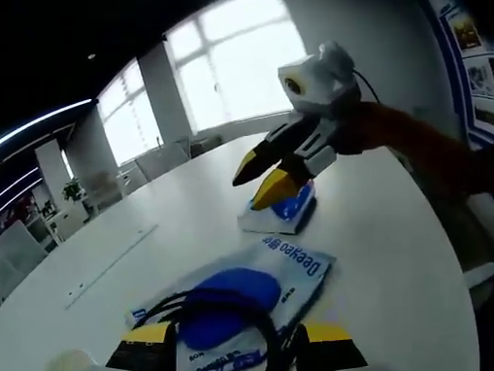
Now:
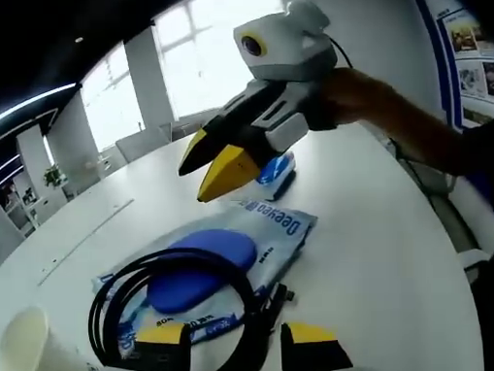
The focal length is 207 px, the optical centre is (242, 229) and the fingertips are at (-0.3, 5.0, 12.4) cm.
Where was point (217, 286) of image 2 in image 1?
[243, 327]
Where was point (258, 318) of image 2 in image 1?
[279, 354]
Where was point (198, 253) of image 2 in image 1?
[225, 295]
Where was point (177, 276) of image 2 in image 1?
[206, 316]
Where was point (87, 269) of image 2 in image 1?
[117, 299]
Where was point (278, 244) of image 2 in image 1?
[299, 284]
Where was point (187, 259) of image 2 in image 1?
[215, 300]
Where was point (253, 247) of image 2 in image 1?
[276, 286]
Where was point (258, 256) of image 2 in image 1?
[281, 296]
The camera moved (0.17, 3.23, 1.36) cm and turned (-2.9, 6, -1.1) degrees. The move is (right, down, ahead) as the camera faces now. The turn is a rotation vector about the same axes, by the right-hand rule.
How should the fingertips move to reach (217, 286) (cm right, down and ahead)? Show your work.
Match in image 1: (243, 327)
Lens distortion: too large to triangulate
Depth by eye ≈ 16.5 cm
Right of the camera ≈ -2.0 cm
Down from the camera ≈ 4.8 cm
From the fingertips = (right, down, depth) − fingertips = (-2.0, 4.8, 16.5) − (-0.3, 5.0, 12.4) = (-1.7, -0.2, 4.1) cm
Between the fingers? no
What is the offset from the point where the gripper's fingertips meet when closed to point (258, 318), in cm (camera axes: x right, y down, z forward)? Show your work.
Match in image 1: (279, 354)
Lens distortion: too large to triangulate
Depth by eye ≈ 13.3 cm
Right of the camera ≈ 1.1 cm
Down from the camera ≈ 6.2 cm
From the fingertips = (right, down, depth) − fingertips = (1.1, 6.2, 13.3) − (-0.3, 5.0, 12.4) = (1.4, 1.2, 0.9) cm
Between the fingers? maybe
